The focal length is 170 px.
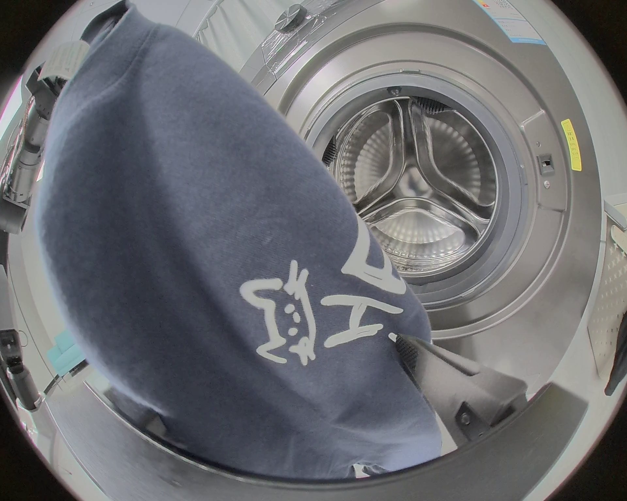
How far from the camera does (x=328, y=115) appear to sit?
0.19m

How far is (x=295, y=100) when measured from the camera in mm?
212

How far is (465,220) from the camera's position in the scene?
357mm

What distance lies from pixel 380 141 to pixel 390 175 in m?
0.10

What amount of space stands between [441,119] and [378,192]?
0.871ft

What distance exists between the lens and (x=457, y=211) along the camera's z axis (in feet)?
1.19

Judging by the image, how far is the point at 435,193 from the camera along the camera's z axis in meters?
0.38

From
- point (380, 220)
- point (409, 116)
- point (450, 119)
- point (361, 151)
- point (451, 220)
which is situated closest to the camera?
point (450, 119)

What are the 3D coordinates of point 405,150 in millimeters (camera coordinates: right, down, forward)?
(236, -258, 369)

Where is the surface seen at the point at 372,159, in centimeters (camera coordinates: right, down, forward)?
(16.8, -26.0, 44.0)

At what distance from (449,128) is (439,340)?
46.7 cm

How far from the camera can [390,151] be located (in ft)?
1.30

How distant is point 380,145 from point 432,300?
1.354ft

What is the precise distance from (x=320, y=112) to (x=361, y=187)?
1.117ft

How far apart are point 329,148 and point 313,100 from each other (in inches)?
3.26

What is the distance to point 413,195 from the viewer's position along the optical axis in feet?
1.37

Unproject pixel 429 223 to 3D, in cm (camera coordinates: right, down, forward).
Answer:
(32.7, -7.3, 42.2)

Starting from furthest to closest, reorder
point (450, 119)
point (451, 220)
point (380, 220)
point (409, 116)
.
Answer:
point (380, 220) > point (451, 220) > point (409, 116) > point (450, 119)

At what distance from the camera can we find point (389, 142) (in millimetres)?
389

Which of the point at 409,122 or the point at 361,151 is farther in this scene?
the point at 361,151

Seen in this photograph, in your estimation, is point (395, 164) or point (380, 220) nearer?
point (395, 164)

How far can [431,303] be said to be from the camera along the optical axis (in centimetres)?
21.1
